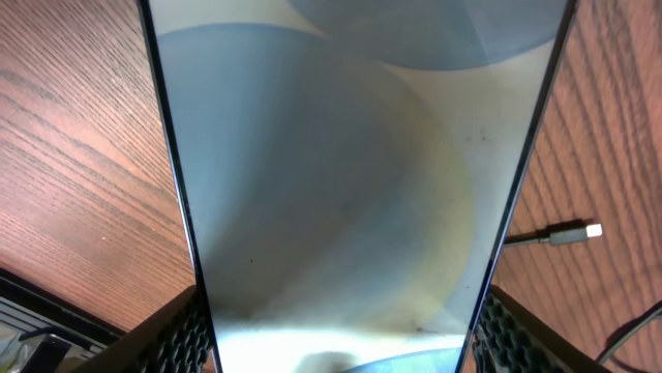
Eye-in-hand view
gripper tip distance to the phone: 2.3 in
